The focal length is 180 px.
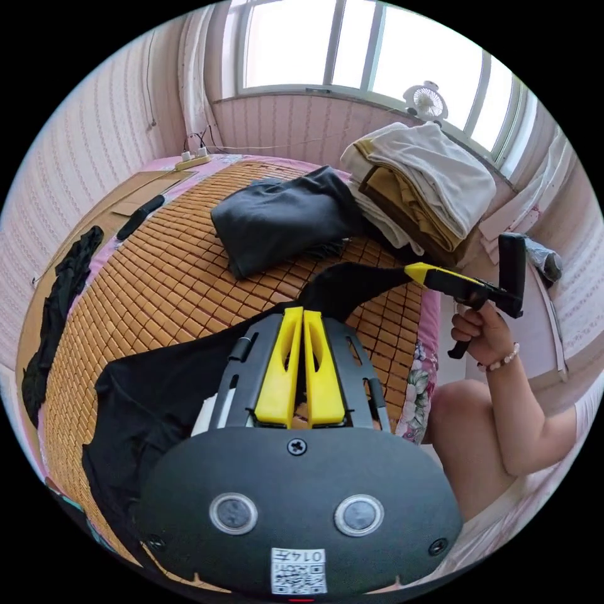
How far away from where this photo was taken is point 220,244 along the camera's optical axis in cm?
38.5

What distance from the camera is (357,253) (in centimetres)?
39.8

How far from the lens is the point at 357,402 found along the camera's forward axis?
64mm

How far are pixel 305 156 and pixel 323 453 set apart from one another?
156.5 centimetres

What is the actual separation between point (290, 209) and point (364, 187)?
6.36 inches

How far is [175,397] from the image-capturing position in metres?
0.22

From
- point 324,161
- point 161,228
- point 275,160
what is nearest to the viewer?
point 161,228

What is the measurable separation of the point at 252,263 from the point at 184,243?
235mm

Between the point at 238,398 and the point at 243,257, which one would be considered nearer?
the point at 238,398

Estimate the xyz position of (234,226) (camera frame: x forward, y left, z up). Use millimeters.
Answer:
(310, 136, 160)

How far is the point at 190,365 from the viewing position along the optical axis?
0.25 meters

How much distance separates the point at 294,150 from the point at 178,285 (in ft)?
4.50

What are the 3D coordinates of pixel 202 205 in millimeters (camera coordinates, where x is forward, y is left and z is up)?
(466, 333, 336)

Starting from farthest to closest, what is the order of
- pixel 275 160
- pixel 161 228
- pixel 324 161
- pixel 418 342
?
1. pixel 324 161
2. pixel 275 160
3. pixel 161 228
4. pixel 418 342

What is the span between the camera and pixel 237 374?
0.07 metres

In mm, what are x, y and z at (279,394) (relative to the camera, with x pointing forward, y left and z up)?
(67, 10, -36)

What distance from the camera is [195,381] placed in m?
0.24

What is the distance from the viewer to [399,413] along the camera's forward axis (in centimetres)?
24.7

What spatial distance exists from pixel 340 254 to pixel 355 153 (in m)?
0.23

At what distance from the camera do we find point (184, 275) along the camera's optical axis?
339mm

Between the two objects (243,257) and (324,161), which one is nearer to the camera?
(243,257)

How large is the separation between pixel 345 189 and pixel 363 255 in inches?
6.38

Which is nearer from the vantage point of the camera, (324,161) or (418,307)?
(418,307)
